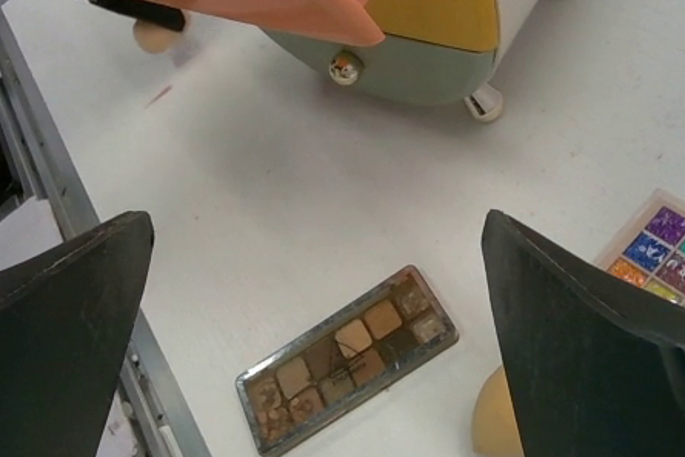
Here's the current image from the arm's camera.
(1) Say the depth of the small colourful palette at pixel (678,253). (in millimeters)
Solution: 314 millimeters
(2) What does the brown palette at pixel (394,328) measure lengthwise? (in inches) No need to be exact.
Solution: 5 inches
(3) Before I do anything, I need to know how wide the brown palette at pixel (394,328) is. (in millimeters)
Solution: 53 millimeters
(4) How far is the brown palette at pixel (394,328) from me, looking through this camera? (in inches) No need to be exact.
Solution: 14 inches
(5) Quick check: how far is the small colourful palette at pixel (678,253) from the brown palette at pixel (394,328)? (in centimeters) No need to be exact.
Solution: 16 centimeters
